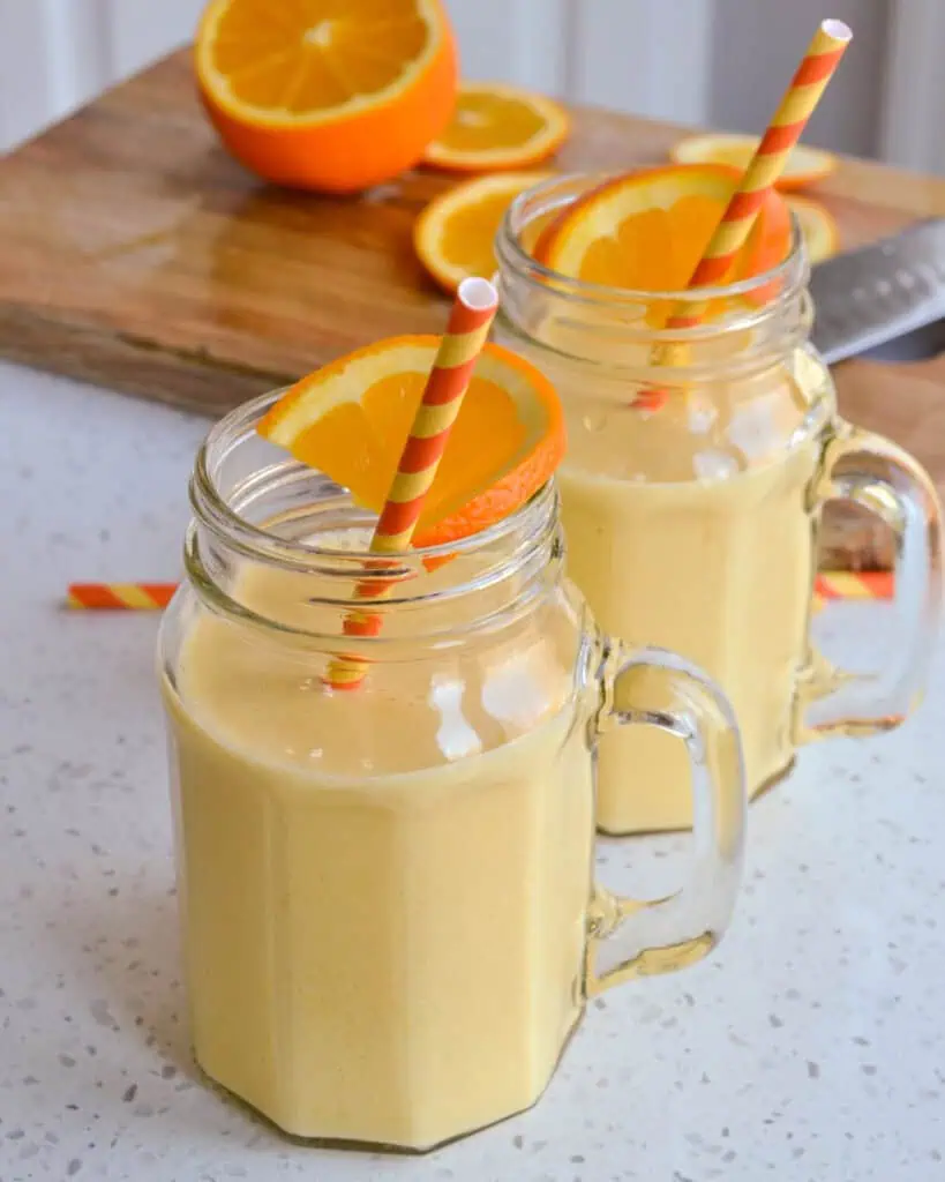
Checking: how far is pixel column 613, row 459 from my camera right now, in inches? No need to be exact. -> 22 in
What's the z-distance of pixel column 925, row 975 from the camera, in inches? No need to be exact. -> 22 in
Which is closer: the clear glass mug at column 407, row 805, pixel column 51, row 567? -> the clear glass mug at column 407, row 805
